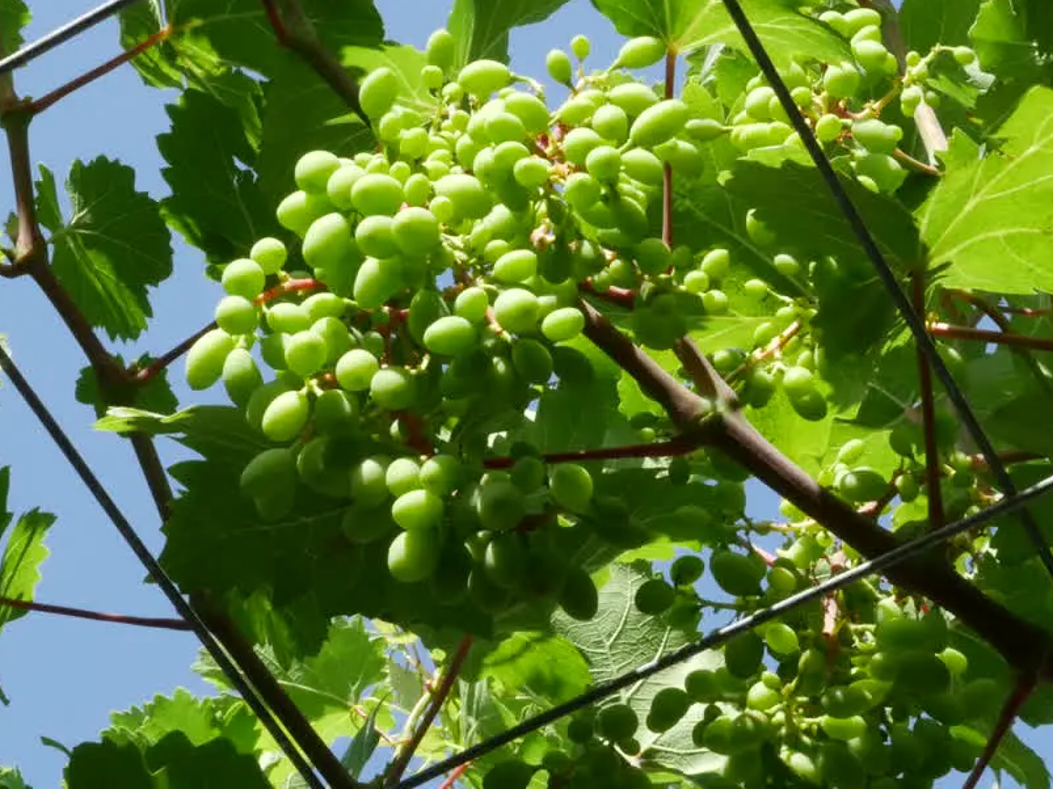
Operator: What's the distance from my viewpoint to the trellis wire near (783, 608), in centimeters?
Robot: It's 73.0 cm away.
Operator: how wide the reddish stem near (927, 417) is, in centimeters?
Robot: I'd put it at 0.3 cm.
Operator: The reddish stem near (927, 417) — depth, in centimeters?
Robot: Depth: 77.8 cm.
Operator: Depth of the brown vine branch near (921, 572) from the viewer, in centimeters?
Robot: The brown vine branch near (921, 572) sits about 77.1 cm away.
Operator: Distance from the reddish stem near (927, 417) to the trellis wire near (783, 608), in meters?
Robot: Estimated: 0.087 m.
